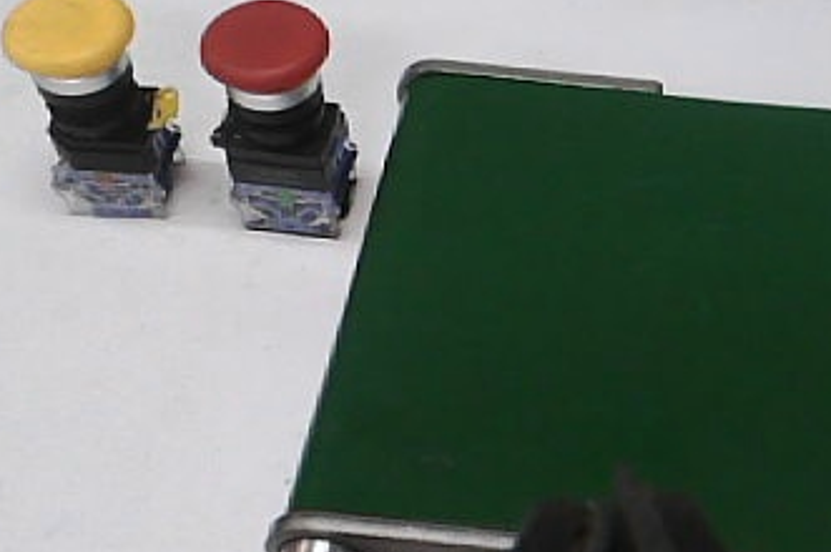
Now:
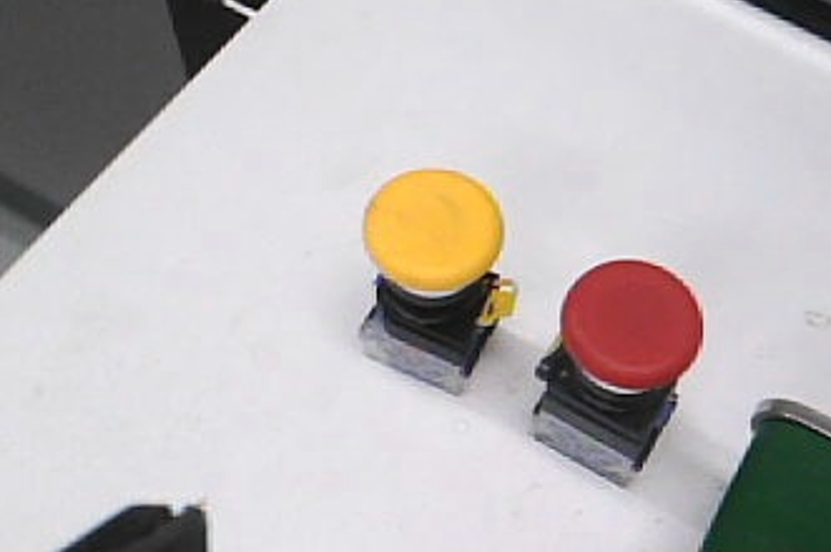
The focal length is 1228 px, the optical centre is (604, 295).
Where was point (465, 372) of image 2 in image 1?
[162, 187]
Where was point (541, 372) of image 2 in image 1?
[220, 145]
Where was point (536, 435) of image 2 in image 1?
[246, 225]
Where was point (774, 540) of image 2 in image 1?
[434, 158]
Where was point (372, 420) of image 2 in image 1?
[93, 258]
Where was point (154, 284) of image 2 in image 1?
out of view
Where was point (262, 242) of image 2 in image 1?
out of view
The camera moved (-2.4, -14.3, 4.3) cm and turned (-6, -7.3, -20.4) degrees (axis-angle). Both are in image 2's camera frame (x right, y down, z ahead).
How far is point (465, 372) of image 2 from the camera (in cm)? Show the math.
Same point in image 1: (162, 187)
Lens distortion: small
Corrected for the turn = (162, 187) rotated by (6, 7.3, 20.4) degrees = (408, -55)
Parallax in y = -55 - 372 = -427 px
Pixels from centre = -55 - 295 = -350 px
Depth = (focal length × move down - pixels from centre × move ahead) / parallax = (1228 × (-14.3) - (-350) × 4.3) / (-427) = (-17560.4 - (-1505)) / (-427) = -16055.4 / (-427) = 37.6 cm
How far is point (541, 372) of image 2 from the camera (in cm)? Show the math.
Same point in image 1: (220, 145)
Lens distortion: small
Corrected for the turn = (220, 145) rotated by (6, 7.3, 20.4) degrees = (474, -77)
Parallax in y = -77 - 372 = -449 px
Pixels from centre = -77 - 295 = -372 px
Depth = (focal length × move down - pixels from centre × move ahead) / parallax = (1228 × (-14.3) - (-372) × 4.3) / (-449) = (-17560.4 - (-1599.6)) / (-449) = -15960.8 / (-449) = 35.5 cm
